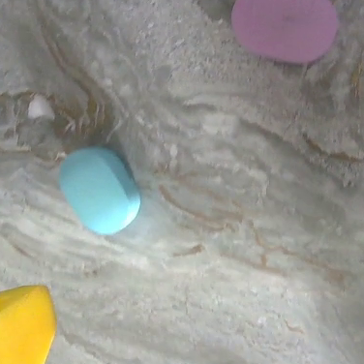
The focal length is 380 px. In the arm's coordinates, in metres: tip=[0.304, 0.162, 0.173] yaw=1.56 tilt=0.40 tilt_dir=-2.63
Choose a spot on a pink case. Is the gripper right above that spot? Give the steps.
Pink case: pixel (284, 21)
Spot straight below the gripper: (288, 188)
Offset right in the image: about 0.001 m
Offset up in the image: about 0.099 m
Image right, in the arm's axes = (cos(yaw), sin(yaw)) = (cos(1.56), sin(1.56)) = (0.011, 1.000)
Image up, in the arm's axes = (-sin(yaw), cos(yaw)) = (-1.000, 0.011)
Move = offset right * image right + offset up * image up = 0.001 * (0.011, 1.000) + 0.099 * (-1.000, 0.011) = (-0.099, 0.002) m
Target = tip + move = (0.304, 0.162) + (-0.099, 0.002) = (0.205, 0.164) m
Length of the move = sqrt((-0.099)^2 + 0.002^2) = 0.099 m
Lined up (within 0.02 m)? 0.099 >= 0.02, so no
